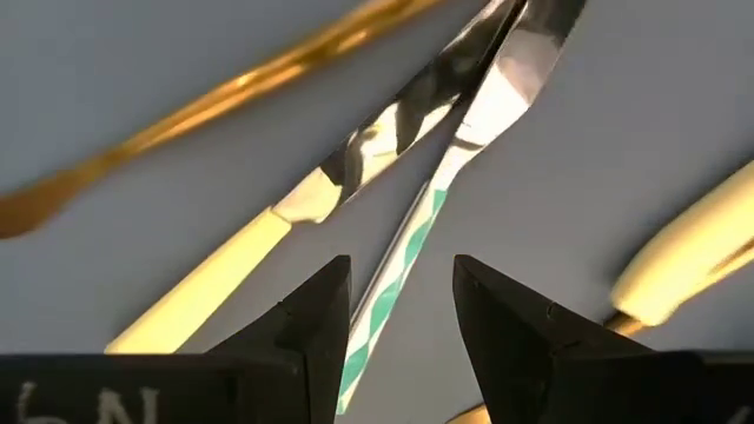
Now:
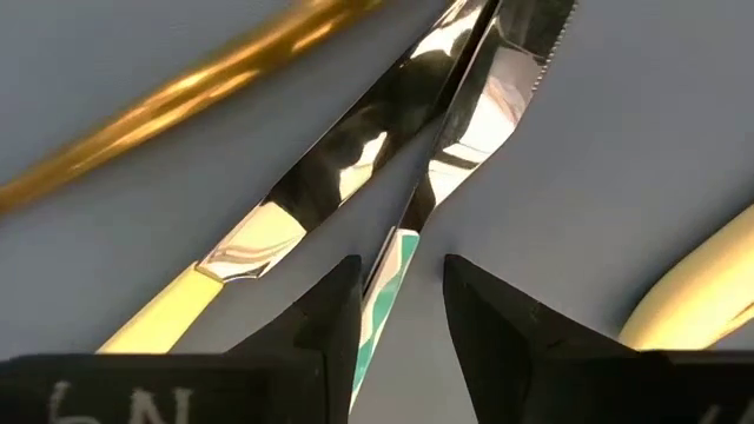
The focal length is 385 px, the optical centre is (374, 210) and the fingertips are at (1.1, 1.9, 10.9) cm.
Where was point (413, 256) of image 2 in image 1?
[441, 208]
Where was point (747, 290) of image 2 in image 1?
[735, 240]
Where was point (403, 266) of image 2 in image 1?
[433, 215]
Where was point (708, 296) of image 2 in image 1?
[694, 249]
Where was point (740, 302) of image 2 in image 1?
[725, 253]
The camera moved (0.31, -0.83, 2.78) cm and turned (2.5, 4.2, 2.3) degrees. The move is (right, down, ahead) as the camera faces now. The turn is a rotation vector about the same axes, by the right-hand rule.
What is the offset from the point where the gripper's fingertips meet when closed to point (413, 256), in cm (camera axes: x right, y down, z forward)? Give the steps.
In image 1: (441, 208)
Lens distortion: small
With the camera's turn undone = (441, 208) rotated by (-2.5, -4.2, -2.3) degrees = (412, 223)
Shift in y = 223 - 256 = -33 px
Pixels from centre = 223 - 210 = 13 px
Depth = (focal length * move down - pixels from centre * move ahead) / shift = (385 * (-0.83) - 13 * 2.78) / (-33) = (-319.55 - 36.14) / (-33) = -355.69 / (-33) = 10.8 cm
Right of the camera = (x - centre x) * depth / focal length = (413 - 374) * 10.8 / 385 = 1.1 cm
Down from the camera = (y - centre y) * depth / focal length = (256 - 210) * 10.8 / 385 = 1.3 cm
Offset = (right, down, depth) - fingertips = (1.1, 1.3, 10.8) - (1.1, 1.9, 10.9) = (0.0, -0.6, -0.1) cm
Is that point where the fingertips would close? yes
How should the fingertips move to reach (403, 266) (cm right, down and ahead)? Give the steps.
In image 1: (433, 215)
Lens distortion: small
With the camera's turn undone = (433, 215) rotated by (-2.5, -4.2, -2.3) degrees = (405, 230)
Shift in y = 230 - 266 = -36 px
Pixels from centre = 230 - 210 = 20 px
Depth = (focal length * move down - pixels from centre * move ahead) / shift = (385 * (-0.83) - 20 * 2.78) / (-36) = (-319.55 - 55.6) / (-36) = -375.15 / (-36) = 10.4 cm
Right of the camera = (x - centre x) * depth / focal length = (403 - 374) * 10.4 / 385 = 0.8 cm
Down from the camera = (y - centre y) * depth / focal length = (266 - 210) * 10.4 / 385 = 1.5 cm
Offset = (right, down, depth) - fingertips = (0.8, 1.5, 10.4) - (1.1, 1.9, 10.9) = (-0.3, -0.4, -0.5) cm
Is that point where the fingertips would close? yes
